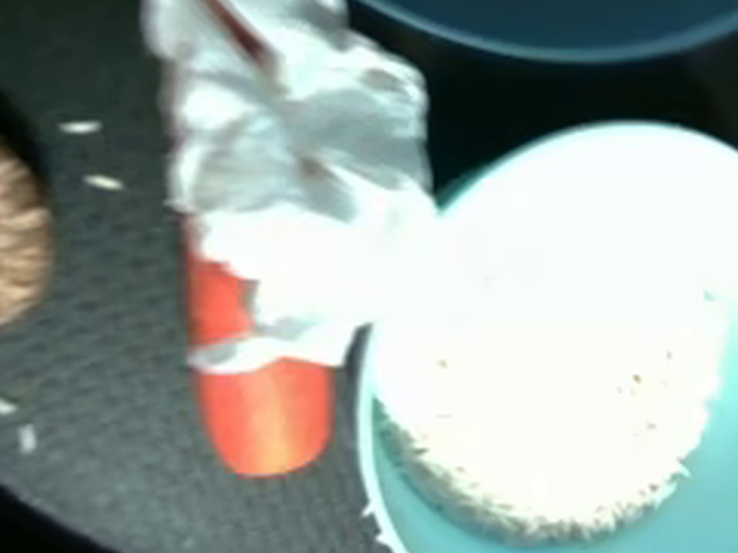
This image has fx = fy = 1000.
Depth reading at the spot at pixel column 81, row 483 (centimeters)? 24.0
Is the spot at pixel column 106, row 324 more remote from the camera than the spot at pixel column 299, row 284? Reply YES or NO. YES
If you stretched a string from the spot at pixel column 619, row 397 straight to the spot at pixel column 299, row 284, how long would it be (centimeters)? 11.4
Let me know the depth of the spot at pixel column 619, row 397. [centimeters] 26.0
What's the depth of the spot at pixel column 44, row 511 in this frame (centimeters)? 23.9
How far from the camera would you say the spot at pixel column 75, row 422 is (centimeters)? 23.6
